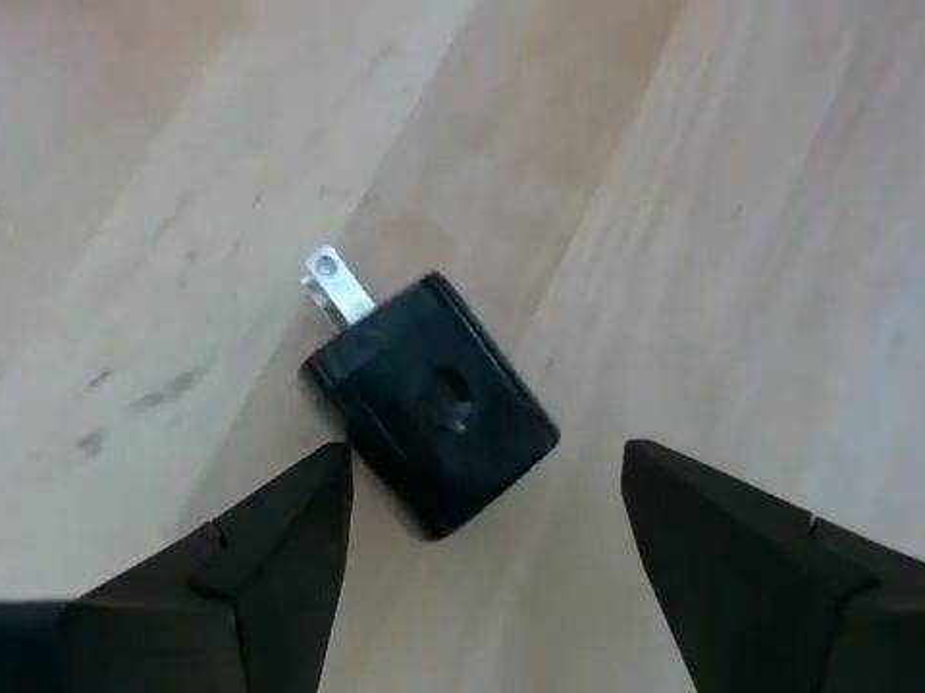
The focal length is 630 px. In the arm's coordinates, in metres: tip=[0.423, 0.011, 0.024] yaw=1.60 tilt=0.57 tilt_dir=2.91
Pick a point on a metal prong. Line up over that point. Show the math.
Metal prong: at (338, 295)
Spot straight below the gripper: (475, 462)
Error right in the image ~ -0.026 m
Error up in the image ~ 0.036 m
Image right, in the arm's axes = (cos(yaw), sin(yaw)) = (cos(1.60), sin(1.60)) = (-0.029, 1.000)
Image up, in the arm's axes = (-sin(yaw), cos(yaw)) = (-1.000, -0.029)
Move = error right * image right + error up * image up = -0.026 * (-0.029, 1.000) + 0.036 * (-1.000, -0.029) = (-0.035, -0.027) m
New position = tip + move = (0.423, 0.011) + (-0.035, -0.027) = (0.388, -0.016) m
Length of the move = sqrt((-0.035)**2 + (-0.027)**2) = 0.044 m
Lined up to begin with (within 0.02 m)? 0.044 >= 0.02, so no
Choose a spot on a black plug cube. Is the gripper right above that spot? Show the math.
Black plug cube: at (428, 393)
Spot straight below the gripper: (475, 462)
Error right in the image ~ -0.009 m
Error up in the image ~ 0.012 m
Image right, in the arm's axes = (cos(yaw), sin(yaw)) = (cos(1.60), sin(1.60)) = (-0.029, 1.000)
Image up, in the arm's axes = (-sin(yaw), cos(yaw)) = (-1.000, -0.029)
Move = error right * image right + error up * image up = -0.009 * (-0.029, 1.000) + 0.012 * (-1.000, -0.029) = (-0.012, -0.009) m
New position = tip + move = (0.423, 0.011) + (-0.012, -0.009) = (0.411, 0.002) m
Length of the move = sqrt((-0.012)**2 + (-0.009)**2) = 0.015 m
Lined up (within 0.02 m)? 0.015 < 0.02, so yes
